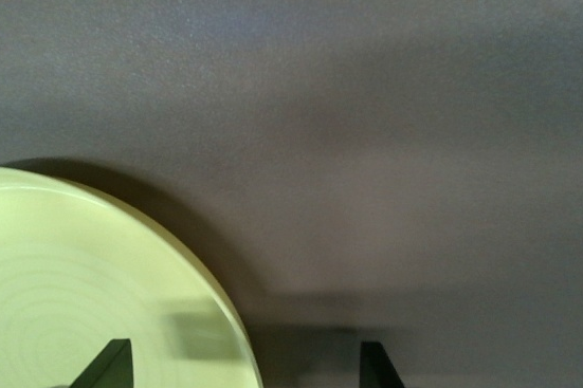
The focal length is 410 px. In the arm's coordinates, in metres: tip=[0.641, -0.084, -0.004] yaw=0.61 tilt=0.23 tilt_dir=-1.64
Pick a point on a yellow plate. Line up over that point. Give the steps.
Yellow plate: pixel (54, 299)
Going straight down, the gripper lands at: (250, 353)
Gap right in the image ≈ -0.080 m
Gap up in the image ≈ 0.020 m
Image right, in the arm's axes = (cos(yaw), sin(yaw)) = (cos(0.61), sin(0.61)) = (0.820, 0.573)
Image up, in the arm's axes = (-sin(yaw), cos(yaw)) = (-0.573, 0.820)
Move = gap right × image right + gap up × image up = -0.080 × (0.820, 0.573) + 0.020 × (-0.573, 0.820) = (-0.077, -0.029) m
Target = tip + move = (0.641, -0.084) + (-0.077, -0.029) = (0.564, -0.113) m
Length of the move = √((-0.077)² + (-0.029)²) = 0.082 m
Lined up before moving (within 0.02 m)? 0.082 ≥ 0.02, so no
